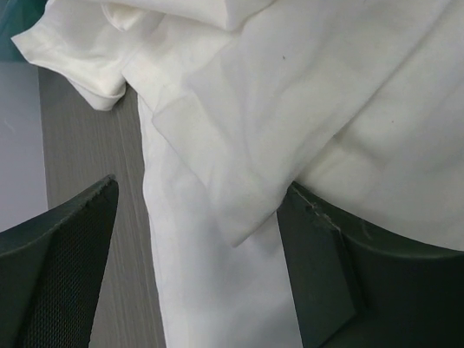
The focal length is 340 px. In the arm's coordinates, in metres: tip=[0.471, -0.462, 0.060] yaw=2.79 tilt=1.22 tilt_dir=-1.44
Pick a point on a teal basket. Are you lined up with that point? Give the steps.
Teal basket: pixel (4, 14)
Where the gripper would land if lowered vertically: (218, 183)
Offset right in the image ≈ -0.199 m
Offset up in the image ≈ 0.138 m
Image right, in the arm's axes = (cos(yaw), sin(yaw)) = (cos(2.79), sin(2.79)) = (-0.939, 0.344)
Image up, in the arm's axes = (-sin(yaw), cos(yaw)) = (-0.344, -0.939)
Move = offset right × image right + offset up × image up = -0.199 × (-0.939, 0.344) + 0.138 × (-0.344, -0.939) = (0.139, -0.198) m
Target = tip + move = (0.471, -0.462) + (0.139, -0.198) = (0.610, -0.660) m
Distance to move = √(0.139² + (-0.198)²) = 0.242 m
Lined up (within 0.02 m)? 0.242 ≥ 0.02, so no
